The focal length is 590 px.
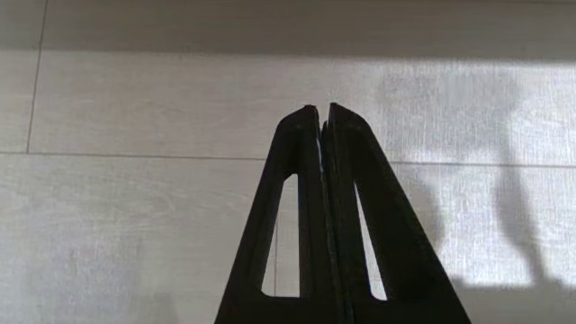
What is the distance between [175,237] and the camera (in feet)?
2.12

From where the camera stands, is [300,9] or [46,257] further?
[300,9]

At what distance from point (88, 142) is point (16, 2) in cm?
20.1

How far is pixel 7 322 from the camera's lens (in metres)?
0.63

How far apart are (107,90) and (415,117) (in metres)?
0.35

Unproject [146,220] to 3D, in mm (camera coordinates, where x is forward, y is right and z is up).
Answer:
(650, -156, -65)

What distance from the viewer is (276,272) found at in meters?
0.61

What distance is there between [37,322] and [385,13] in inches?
20.60

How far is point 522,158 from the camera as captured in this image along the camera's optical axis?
659mm

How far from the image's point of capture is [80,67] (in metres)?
0.68

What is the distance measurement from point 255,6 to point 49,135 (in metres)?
0.28

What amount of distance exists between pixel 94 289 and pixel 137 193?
114mm

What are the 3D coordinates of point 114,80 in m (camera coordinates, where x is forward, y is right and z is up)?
(0.681, -0.202, 0.096)

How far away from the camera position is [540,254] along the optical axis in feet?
2.10

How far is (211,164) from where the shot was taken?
661 mm

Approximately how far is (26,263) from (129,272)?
0.12m

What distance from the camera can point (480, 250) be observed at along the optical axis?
642 millimetres

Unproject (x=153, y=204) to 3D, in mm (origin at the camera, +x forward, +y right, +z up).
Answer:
(653, -149, -47)

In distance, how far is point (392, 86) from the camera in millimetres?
675
